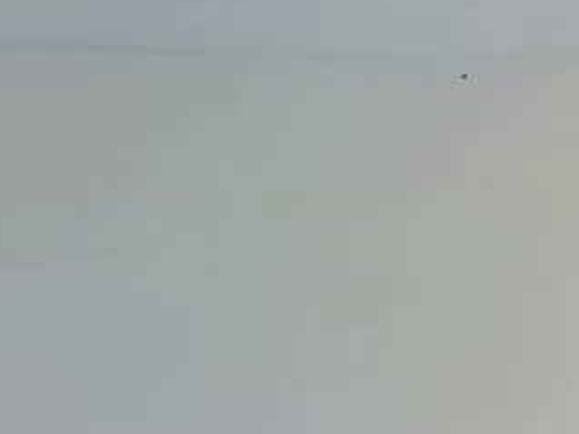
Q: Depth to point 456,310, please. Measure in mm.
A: 454 millimeters, roughly.
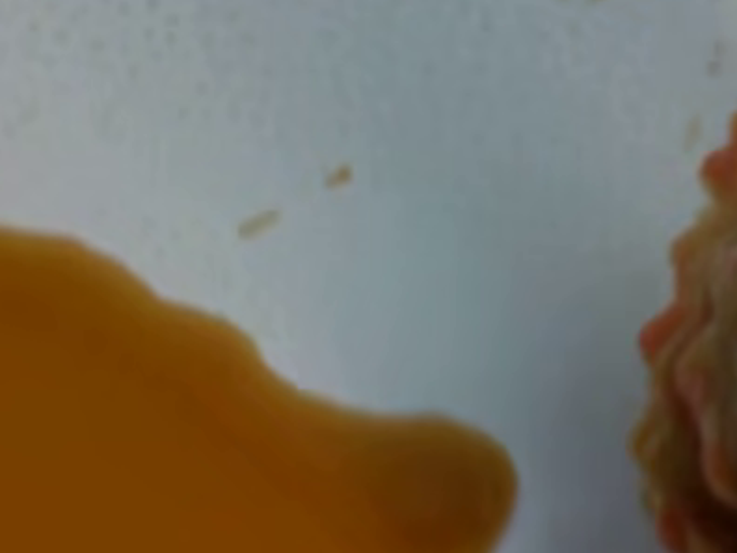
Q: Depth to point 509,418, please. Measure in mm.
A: 172 millimeters, roughly.
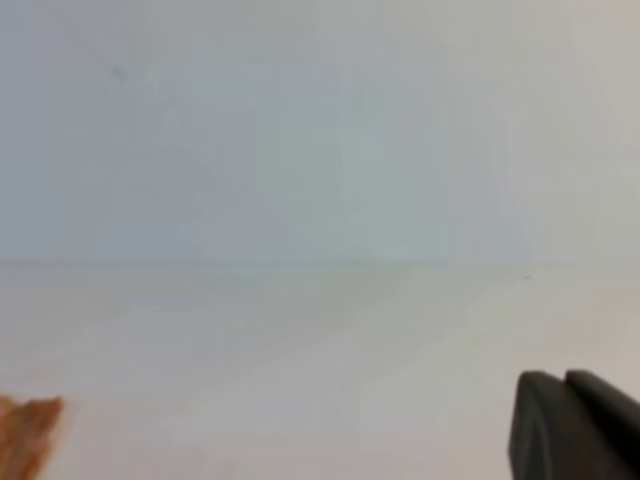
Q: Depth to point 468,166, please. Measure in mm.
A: 610 millimeters, roughly.
